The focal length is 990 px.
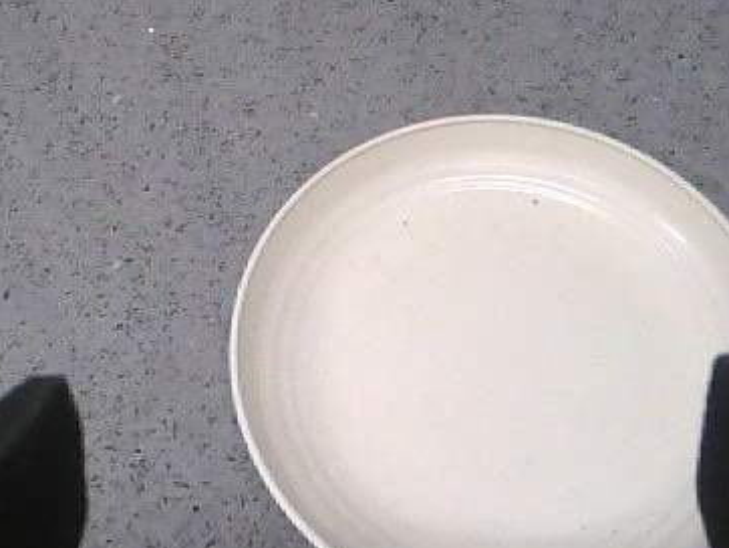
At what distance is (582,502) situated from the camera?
34.7cm

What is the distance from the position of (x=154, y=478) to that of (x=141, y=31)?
22.1 centimetres

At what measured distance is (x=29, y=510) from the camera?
107 millimetres

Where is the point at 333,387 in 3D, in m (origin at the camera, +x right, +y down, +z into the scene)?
(-0.011, 0.041, 0.367)

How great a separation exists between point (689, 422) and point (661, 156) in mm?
126

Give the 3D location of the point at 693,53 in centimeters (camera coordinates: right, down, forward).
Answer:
(15.4, -10.3, 46.0)

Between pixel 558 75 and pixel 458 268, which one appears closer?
pixel 458 268

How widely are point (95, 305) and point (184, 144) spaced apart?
0.274 feet

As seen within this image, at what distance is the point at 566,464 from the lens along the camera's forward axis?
0.352 m

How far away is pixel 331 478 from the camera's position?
0.347 meters

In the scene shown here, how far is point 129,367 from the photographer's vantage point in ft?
1.269

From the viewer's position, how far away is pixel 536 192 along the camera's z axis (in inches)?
16.00

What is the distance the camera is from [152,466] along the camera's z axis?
367 mm

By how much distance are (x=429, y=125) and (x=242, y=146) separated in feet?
0.284

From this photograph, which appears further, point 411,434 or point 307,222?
point 307,222

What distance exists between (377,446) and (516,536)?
0.055 metres

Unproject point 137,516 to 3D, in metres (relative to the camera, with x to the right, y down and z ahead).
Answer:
(-0.078, 0.083, 0.358)

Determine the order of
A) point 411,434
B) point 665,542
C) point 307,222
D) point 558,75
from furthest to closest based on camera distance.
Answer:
1. point 558,75
2. point 307,222
3. point 411,434
4. point 665,542

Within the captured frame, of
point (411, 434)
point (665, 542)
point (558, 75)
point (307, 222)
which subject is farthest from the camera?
point (558, 75)

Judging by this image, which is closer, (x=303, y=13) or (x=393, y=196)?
(x=393, y=196)

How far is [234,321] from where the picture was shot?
0.362 m

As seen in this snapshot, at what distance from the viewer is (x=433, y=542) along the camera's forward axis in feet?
1.109

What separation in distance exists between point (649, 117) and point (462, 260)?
0.119m
